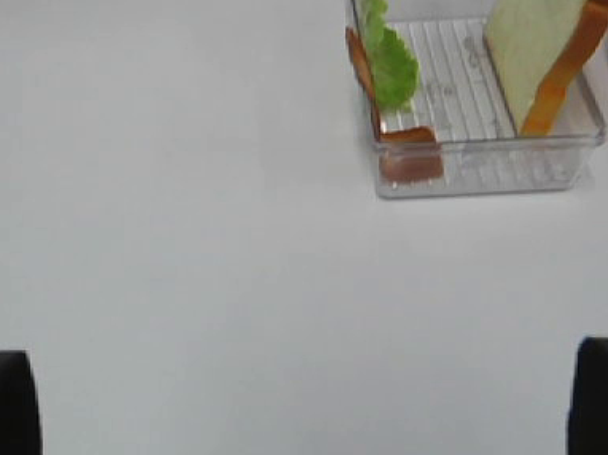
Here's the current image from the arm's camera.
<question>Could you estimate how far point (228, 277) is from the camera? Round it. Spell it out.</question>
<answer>Forty-four centimetres</answer>
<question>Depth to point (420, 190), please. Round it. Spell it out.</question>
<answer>Forty-seven centimetres</answer>
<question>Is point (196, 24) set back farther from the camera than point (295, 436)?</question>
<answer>Yes</answer>
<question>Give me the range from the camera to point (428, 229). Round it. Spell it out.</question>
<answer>Forty-six centimetres</answer>
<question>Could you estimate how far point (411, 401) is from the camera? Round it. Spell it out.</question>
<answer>Thirty-nine centimetres</answer>
